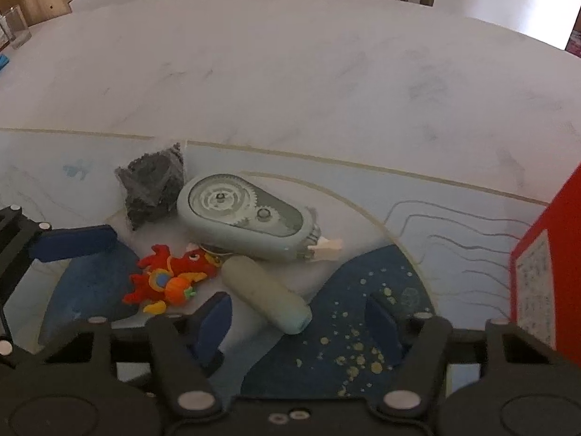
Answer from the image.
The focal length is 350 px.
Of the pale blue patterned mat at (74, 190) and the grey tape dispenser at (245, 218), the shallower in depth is the grey tape dispenser.
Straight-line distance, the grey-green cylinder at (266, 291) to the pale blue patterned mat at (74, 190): 18.6 centimetres.
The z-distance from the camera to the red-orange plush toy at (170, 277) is 17.9 centimetres.
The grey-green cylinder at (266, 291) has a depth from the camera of 16.6 centimetres.
